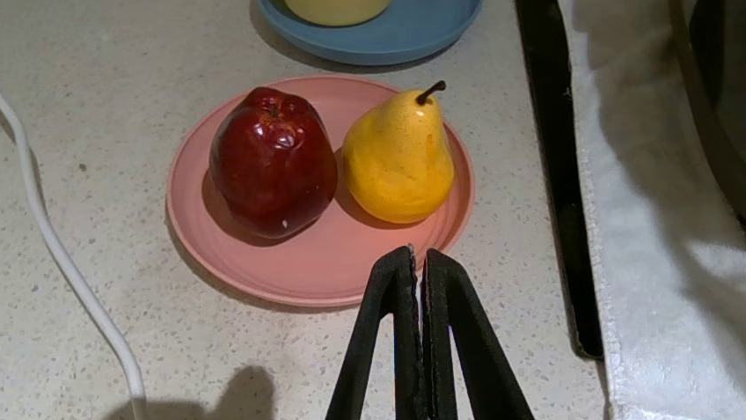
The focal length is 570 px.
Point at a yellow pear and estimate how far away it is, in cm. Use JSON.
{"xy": [399, 172], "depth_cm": 34.0}
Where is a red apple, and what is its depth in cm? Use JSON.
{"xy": [274, 172], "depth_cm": 31.9}
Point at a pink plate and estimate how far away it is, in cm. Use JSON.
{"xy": [305, 271], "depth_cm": 35.9}
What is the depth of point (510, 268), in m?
0.365
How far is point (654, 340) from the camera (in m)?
0.333
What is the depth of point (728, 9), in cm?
33.0
